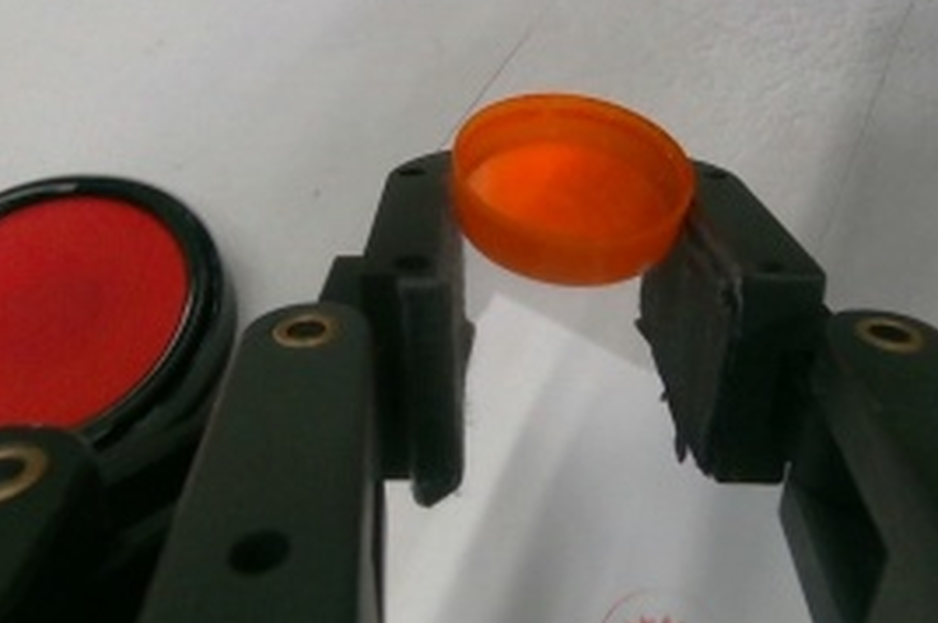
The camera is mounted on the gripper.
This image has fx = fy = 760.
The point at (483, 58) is 0.0 centimeters above the table.
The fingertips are 5.5 centimeters off the table.
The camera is 14.5 centimeters above the table.
